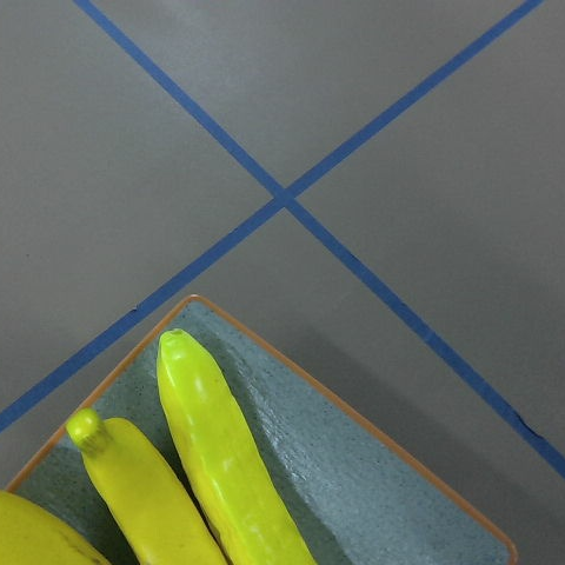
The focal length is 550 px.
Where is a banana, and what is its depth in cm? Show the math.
Pixel: (155, 514)
Edge pixels: (112, 511), (174, 474)
Span in the image = √((174 − 112)² + (511 − 474)²) = 72 px
True span ≈ 3.2 cm
Depth = focal length × true span / span in the image = 550 × 3.2 / 72 = 24.4 cm
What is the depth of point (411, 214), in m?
0.396
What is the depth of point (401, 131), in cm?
42.1
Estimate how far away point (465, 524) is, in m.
0.270
